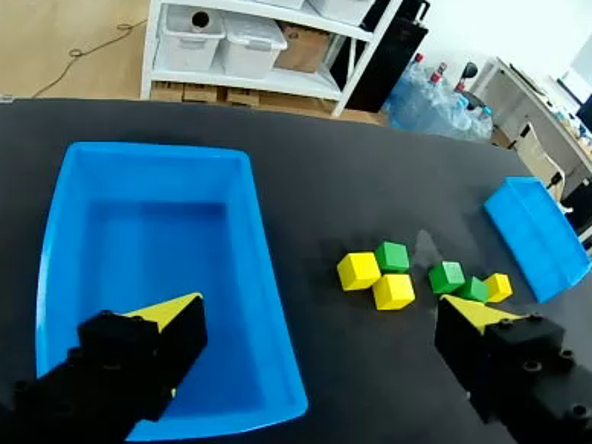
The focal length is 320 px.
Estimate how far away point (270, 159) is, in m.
0.407
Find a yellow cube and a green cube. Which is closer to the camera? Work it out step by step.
Yellow cube: pixel (357, 270), depth ≈ 31.2 cm
Green cube: pixel (446, 275), depth ≈ 35.1 cm
Comparison: 31.2 < 35.1
Closer to the camera: yellow cube
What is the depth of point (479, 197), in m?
0.566
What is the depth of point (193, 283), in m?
0.262
